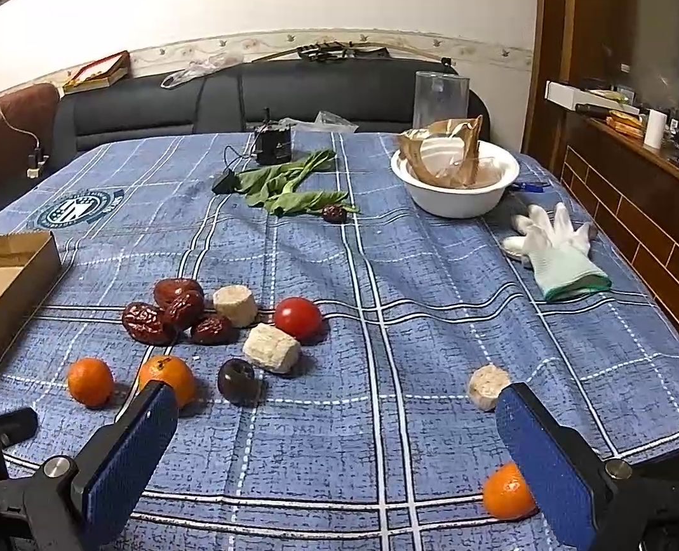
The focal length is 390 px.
Prompt: Measured from the camera, is the red tomato at (298, 317) farther than the lone pale cake at (489, 386)? Return JSON.
Response: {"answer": true}

Prompt: What's the camera depth reading for the white glove at (559, 247), in centimetres? Return JSON.
Response: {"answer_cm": 33.2}

Prompt: If I'm looking through this camera, how far away is the white bowl at (460, 205), in centimetres? Return JSON.
Response: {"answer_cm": 39.6}

Prompt: Assess if pixel (192, 482) is at a larger distance from the camera than the dark plum at (238, 380). Return JSON.
Response: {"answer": false}

Prompt: Along the viewing direction, how far away is pixel (146, 511), in centimetres? Return JSON.
Response: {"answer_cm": 15.3}

Prompt: Tell me if pixel (13, 270) is farther away than pixel (111, 36). Return JSON.
Response: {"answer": false}

